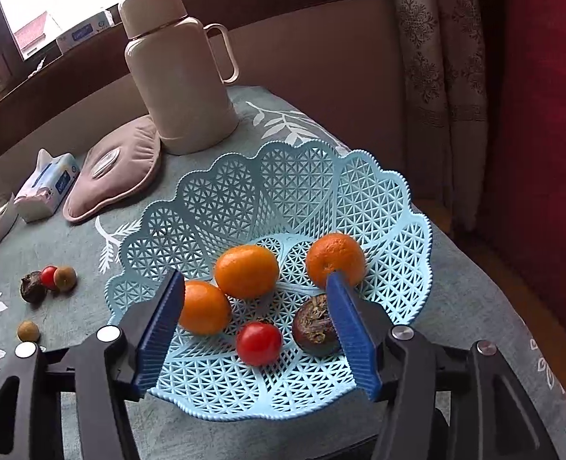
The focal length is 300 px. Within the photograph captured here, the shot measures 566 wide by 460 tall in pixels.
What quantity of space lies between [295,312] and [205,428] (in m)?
0.101

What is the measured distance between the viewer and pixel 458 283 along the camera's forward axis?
0.602ft

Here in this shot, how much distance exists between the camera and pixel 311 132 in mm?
359

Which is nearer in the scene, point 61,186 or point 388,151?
point 61,186

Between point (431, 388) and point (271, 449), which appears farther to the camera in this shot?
point (271, 449)

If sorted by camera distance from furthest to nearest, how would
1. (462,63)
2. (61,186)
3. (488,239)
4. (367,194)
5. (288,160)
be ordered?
(488,239), (462,63), (61,186), (288,160), (367,194)

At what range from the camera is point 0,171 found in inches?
19.11

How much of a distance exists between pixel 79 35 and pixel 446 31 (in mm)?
887

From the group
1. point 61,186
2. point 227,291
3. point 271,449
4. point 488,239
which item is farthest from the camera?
point 488,239

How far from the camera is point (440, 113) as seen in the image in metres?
0.732

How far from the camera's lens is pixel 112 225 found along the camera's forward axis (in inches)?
12.68

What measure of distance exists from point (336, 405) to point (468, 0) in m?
0.887

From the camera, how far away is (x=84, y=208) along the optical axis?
0.344 metres

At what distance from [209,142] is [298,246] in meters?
0.242

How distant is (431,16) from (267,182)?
68.1cm

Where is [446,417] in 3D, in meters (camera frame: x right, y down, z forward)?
(0.093, 0.105, 0.124)

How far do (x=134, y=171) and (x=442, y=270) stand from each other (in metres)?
0.357

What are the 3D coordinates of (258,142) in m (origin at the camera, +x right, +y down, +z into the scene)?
(-0.030, -0.110, 0.366)

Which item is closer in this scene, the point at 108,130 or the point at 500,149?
the point at 108,130

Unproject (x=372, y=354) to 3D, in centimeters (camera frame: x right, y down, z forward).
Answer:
(2.4, 3.4, 7.4)

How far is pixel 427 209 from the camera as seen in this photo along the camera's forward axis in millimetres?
974

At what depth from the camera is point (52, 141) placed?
520mm

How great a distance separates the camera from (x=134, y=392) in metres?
0.062
